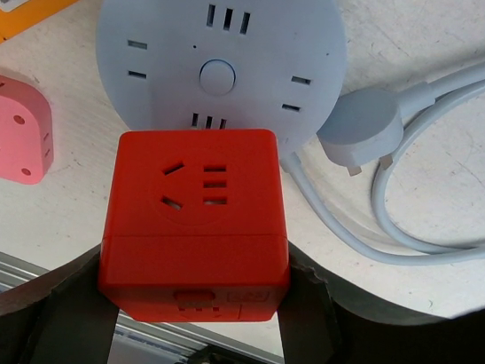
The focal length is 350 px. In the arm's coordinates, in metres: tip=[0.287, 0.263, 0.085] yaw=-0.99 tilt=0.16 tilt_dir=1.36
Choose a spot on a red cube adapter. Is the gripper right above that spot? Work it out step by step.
Red cube adapter: at (195, 241)
Spot straight below the gripper: (200, 242)
Error right in the picture ≈ 0.004 m
Error up in the picture ≈ 0.033 m
Picture right, in the arm's axes = (cos(yaw), sin(yaw)) = (cos(-0.99), sin(-0.99)) = (0.549, -0.836)
Picture up, in the arm's axes = (-sin(yaw), cos(yaw)) = (0.836, 0.549)
Move = error right · picture right + error up · picture up = 0.004 · (0.549, -0.836) + 0.033 · (0.836, 0.549) = (0.030, 0.015) m
Target = tip + move = (0.287, 0.263) + (0.030, 0.015) = (0.317, 0.278) m
Distance to move = √(0.030² + 0.015²) = 0.034 m
Lined up (within 0.02 m)? 0.034 ≥ 0.02, so no
